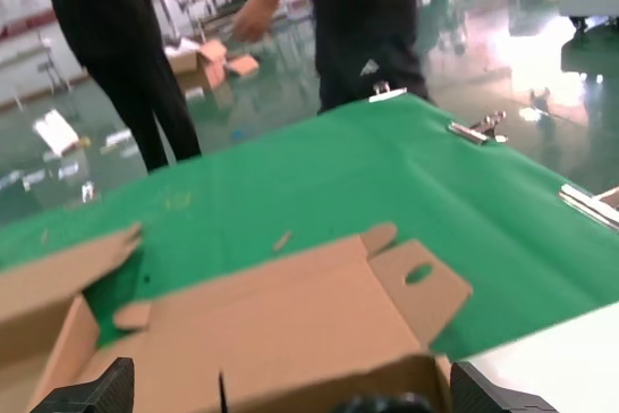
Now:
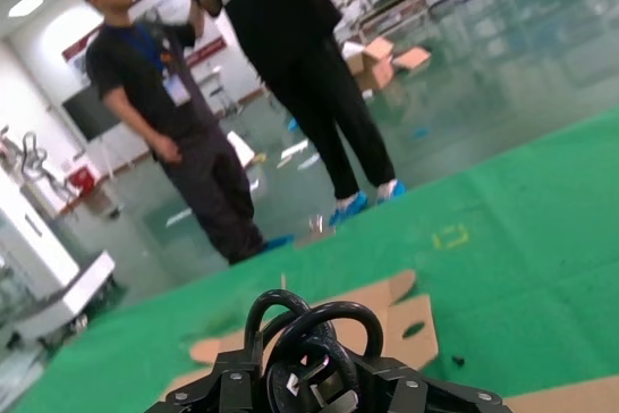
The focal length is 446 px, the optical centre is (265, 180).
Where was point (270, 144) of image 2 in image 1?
[100, 129]
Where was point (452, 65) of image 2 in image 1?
[282, 77]
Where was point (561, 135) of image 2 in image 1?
[275, 134]
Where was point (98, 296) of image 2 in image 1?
out of view
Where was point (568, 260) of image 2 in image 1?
[237, 213]
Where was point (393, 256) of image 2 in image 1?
[135, 214]
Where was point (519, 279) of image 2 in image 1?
[205, 226]
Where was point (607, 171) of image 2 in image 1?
[285, 159]
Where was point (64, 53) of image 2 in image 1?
out of view
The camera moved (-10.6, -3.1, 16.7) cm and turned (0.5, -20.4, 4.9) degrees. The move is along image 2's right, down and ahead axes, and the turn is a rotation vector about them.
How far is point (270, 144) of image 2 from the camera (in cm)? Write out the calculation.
Same point in image 1: (100, 129)
Lens distortion: small
Corrected for the turn = (100, 129) rotated by (-0.5, 20.4, -4.9) degrees = (262, 143)
Parallax in x = 262 - 270 = -8 px, too small to triangulate
Depth by eye ≈ 444.6 cm
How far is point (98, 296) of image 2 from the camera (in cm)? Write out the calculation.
Same point in image 1: out of view, so can't triangulate
Depth by eye ≈ 307.2 cm
